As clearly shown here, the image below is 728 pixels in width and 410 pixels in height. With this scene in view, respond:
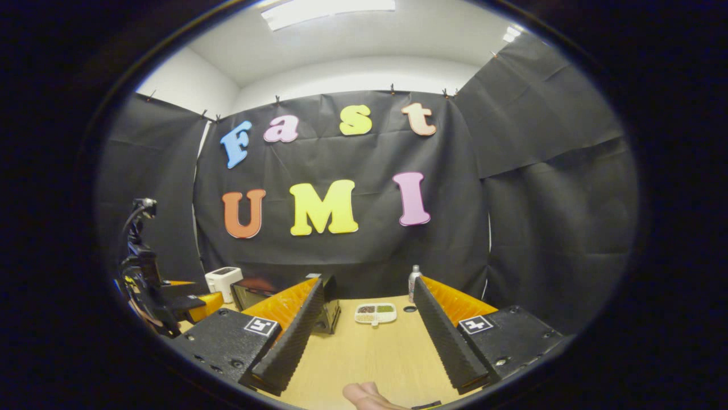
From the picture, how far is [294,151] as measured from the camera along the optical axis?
94.1cm

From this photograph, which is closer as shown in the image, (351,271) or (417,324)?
(417,324)

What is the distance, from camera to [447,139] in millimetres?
950

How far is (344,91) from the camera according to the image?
1.080m

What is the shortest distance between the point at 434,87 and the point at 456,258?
4.557 ft

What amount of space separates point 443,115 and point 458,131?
150 millimetres

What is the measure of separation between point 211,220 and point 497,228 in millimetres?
1671

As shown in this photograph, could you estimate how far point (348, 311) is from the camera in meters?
0.656

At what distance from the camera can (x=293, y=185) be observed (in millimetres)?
919

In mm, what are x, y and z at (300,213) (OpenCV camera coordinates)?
(-334, 29, 899)

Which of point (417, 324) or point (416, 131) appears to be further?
point (416, 131)

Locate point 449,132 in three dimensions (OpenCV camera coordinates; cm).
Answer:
(52.0, -53.1, 95.7)

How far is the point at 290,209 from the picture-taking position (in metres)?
0.901

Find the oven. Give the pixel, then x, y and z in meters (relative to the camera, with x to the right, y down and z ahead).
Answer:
[249, 294], at (-0.380, 0.320, 0.455)

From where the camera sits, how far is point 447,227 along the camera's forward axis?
2.966 ft

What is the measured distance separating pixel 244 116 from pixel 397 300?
5.103 ft

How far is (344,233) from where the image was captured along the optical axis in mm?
895

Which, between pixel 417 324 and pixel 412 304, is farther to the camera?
pixel 412 304
